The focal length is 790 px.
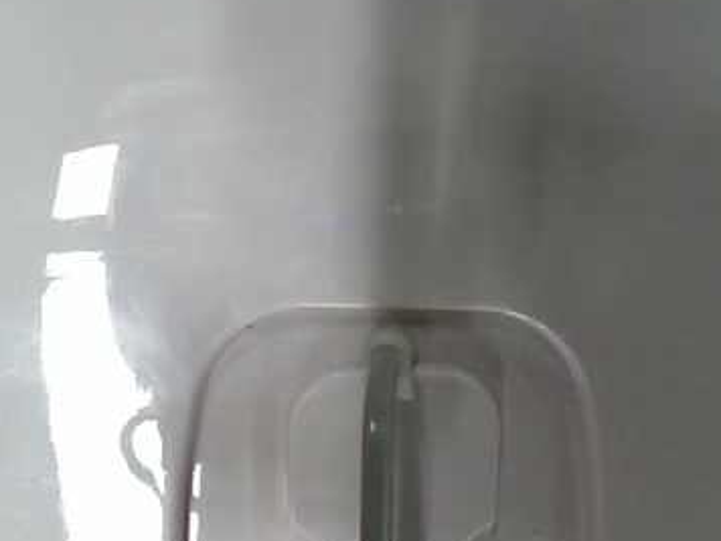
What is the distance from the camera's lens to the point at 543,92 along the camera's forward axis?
179 millimetres

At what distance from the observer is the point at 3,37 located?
181mm

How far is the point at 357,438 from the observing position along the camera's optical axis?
185mm

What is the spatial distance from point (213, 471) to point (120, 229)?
0.200 feet

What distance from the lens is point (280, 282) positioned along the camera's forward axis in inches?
7.34

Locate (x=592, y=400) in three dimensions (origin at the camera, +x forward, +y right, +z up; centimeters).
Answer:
(18.7, 5.7, -3.2)

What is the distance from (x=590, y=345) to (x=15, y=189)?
139 mm

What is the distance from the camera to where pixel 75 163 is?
186 millimetres

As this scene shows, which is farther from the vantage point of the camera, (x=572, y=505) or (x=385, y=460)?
(x=572, y=505)

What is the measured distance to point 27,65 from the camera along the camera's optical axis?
0.182 m

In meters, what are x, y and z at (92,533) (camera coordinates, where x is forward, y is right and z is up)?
(0.191, -0.064, -0.063)

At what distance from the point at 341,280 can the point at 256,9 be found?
64mm

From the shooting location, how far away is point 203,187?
0.608 ft

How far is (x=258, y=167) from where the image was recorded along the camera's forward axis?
0.184 metres

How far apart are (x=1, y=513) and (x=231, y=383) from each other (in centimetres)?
6.2

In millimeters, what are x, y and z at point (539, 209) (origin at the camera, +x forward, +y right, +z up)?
(182, 42, 14)

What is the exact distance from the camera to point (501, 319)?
0.186 meters

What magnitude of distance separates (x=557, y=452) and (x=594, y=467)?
0.010 meters

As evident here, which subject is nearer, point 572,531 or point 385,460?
point 385,460

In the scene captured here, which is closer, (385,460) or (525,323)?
(385,460)

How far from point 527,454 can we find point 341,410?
0.154 ft
